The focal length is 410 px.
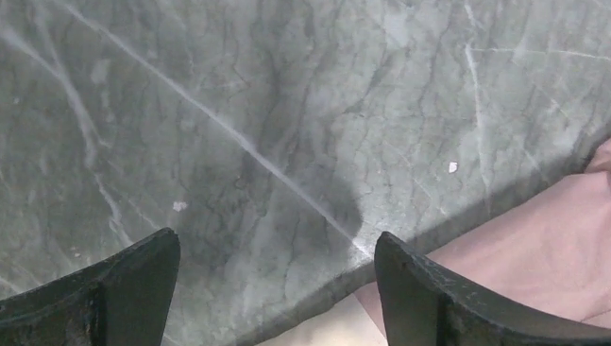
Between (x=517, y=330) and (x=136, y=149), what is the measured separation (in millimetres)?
130

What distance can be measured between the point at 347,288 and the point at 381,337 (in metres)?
0.03

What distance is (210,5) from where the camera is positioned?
0.14 meters

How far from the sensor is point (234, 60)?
0.15 meters

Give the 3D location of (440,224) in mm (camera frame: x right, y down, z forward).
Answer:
(56, 21, 170)

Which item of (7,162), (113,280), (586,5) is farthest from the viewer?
(586,5)

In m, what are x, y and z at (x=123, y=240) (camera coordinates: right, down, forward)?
(-0.069, 0.026, 0.151)

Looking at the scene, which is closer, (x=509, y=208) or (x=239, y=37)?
(x=239, y=37)

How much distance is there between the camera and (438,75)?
0.519ft

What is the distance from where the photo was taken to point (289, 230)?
160 millimetres

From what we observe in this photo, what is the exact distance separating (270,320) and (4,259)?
0.10m

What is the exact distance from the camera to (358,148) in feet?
0.52

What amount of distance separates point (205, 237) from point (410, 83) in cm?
9.8

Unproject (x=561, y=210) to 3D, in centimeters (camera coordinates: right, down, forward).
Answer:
(11.0, 1.6, 17.7)

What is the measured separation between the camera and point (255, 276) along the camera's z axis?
0.531 ft

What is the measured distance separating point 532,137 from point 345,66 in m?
0.08

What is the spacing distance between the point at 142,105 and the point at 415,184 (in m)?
0.11

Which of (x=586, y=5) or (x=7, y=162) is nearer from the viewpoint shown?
(x=7, y=162)

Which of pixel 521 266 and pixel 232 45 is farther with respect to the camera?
pixel 521 266

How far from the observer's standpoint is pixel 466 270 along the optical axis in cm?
17.6

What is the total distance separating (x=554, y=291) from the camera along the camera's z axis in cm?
18.5

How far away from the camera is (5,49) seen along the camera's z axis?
0.13m

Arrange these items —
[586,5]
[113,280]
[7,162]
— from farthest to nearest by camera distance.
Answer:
[586,5] → [7,162] → [113,280]
